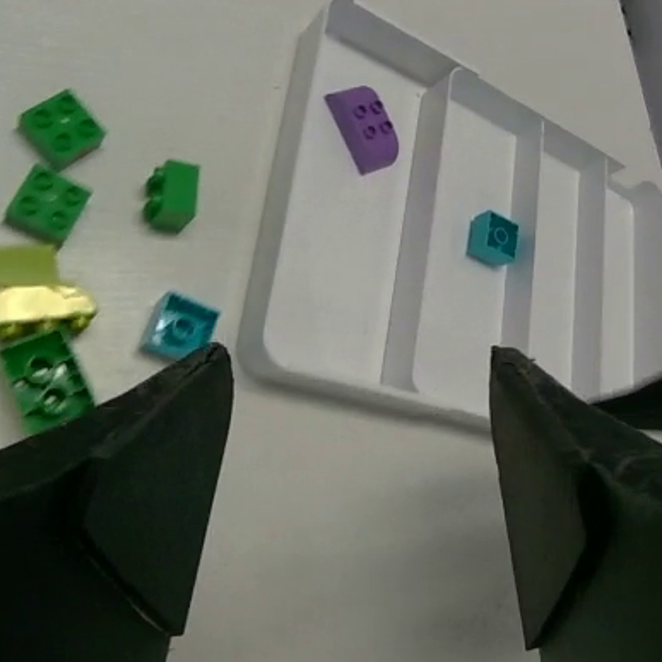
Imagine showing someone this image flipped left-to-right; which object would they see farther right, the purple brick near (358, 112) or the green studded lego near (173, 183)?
The green studded lego.
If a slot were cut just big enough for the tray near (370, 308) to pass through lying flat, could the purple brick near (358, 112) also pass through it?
Yes.
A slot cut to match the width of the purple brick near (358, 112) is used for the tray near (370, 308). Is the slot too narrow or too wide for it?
Too narrow.
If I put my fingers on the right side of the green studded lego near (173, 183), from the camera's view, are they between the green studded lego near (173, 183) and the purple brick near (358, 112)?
Yes.
